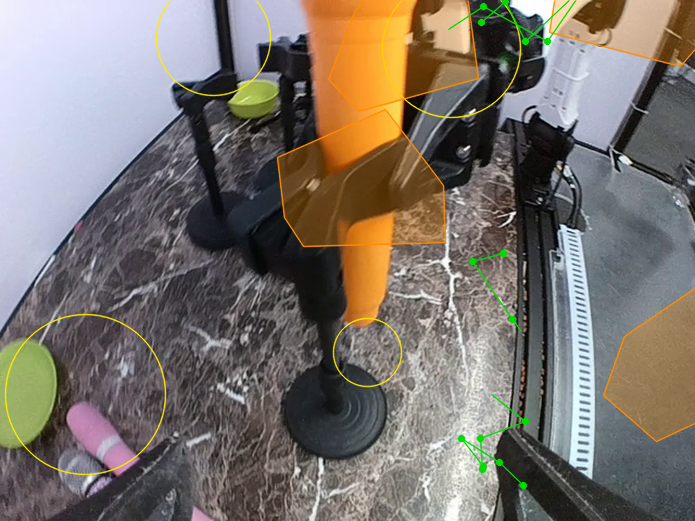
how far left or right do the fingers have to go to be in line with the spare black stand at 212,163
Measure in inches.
left by 6.6
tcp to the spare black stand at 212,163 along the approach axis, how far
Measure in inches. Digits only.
15.8
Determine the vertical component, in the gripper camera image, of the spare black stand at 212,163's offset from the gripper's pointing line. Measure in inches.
up by 0.8
